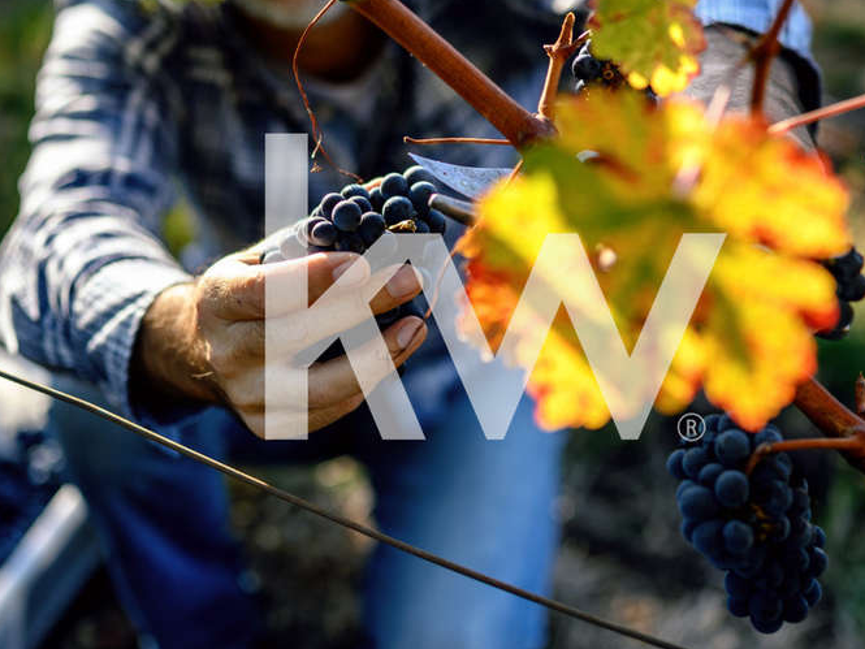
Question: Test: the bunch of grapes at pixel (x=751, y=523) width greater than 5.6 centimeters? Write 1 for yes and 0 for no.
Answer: 1

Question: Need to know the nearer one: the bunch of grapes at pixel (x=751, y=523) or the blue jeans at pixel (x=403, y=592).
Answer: the bunch of grapes

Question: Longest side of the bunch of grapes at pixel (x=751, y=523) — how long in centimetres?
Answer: about 13 centimeters

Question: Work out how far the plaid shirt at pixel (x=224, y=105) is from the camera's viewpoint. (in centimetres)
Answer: about 154 centimeters

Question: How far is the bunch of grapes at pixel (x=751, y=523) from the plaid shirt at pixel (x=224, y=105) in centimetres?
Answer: about 84 centimeters

